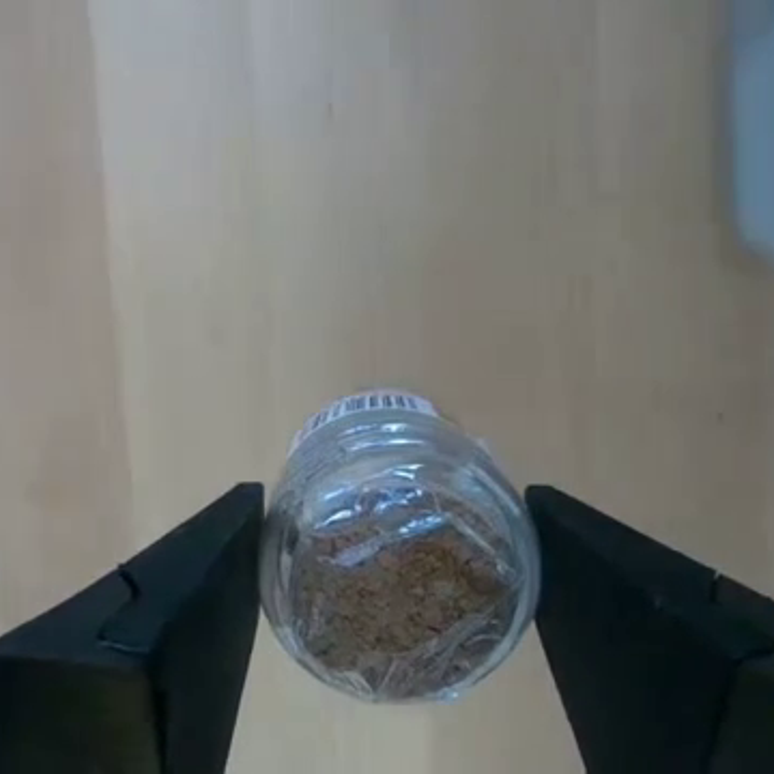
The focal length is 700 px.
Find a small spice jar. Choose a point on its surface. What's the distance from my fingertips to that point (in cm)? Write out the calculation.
Where the fingertips would meet: pixel (391, 516), depth: about 11.0 cm
Small spice jar: pixel (398, 568), depth: about 9.0 cm
Ahead = object depth - fingertip depth = 9.0 - 11.0 = -2.0 cm
Right of the fingertips: about -0.1 cm
Down from the fingertips: about 0.3 cm
Total distance = sqrt(ahead^2 + right^2 + down^2) = sqrt((-2.0)^2 + (-0.1)^2 + 0.3^2) = 2.0 cm
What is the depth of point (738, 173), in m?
0.176
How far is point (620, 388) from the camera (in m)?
0.197
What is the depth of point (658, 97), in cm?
18.4
